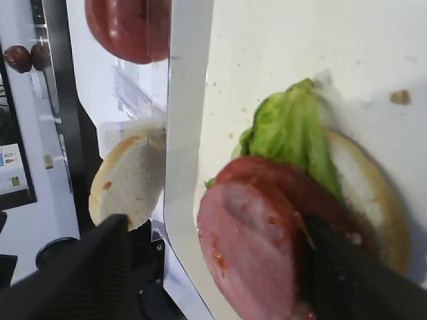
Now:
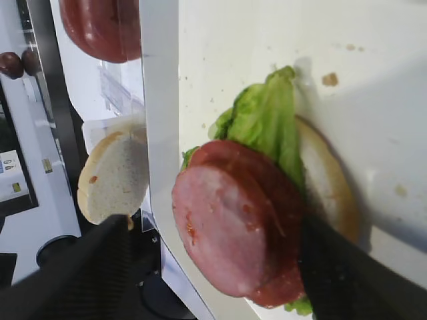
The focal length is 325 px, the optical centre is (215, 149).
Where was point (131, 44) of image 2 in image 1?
[157, 44]
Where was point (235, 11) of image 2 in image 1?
[282, 15]
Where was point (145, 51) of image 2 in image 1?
[173, 53]
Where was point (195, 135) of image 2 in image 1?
[220, 144]
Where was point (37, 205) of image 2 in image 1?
[35, 201]
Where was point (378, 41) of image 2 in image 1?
out of view
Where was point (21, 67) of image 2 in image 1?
[29, 61]
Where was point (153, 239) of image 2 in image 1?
[158, 247]
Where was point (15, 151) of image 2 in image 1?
[16, 144]
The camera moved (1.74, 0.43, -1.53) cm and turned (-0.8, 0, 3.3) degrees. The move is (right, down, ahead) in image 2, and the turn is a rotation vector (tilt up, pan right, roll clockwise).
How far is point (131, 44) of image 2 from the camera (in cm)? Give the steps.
Same point in image 1: (157, 44)
Lens distortion: small
With the camera's turn undone = (157, 44) rotated by (0.8, 0, -3.3) degrees = (151, 43)
Parallax in x = 151 − 131 = 20 px
Pixels from centre = 151 − 215 = -64 px
Depth = (focal length × move right − pixels from centre × move ahead) ÷ parallax = (325 × 1.74 − (-64) × (-1.53)) ÷ 20 = (565.5 − 97.92) ÷ 20 = 467.58 ÷ 20 = 23.4 cm
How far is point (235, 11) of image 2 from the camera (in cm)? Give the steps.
Same point in image 1: (282, 15)
Lens distortion: small
With the camera's turn undone = (282, 15) rotated by (0.8, 0, -3.3) degrees = (274, 6)
Parallax in x = 274 − 235 = 39 px
Pixels from centre = 274 − 215 = 59 px
Depth = (focal length × move right − pixels from centre × move ahead) ÷ parallax = (325 × 1.74 − 59 × (-1.53)) ÷ 39 = (565.5 − (-90.27)) ÷ 39 = 655.77 ÷ 39 = 16.8 cm
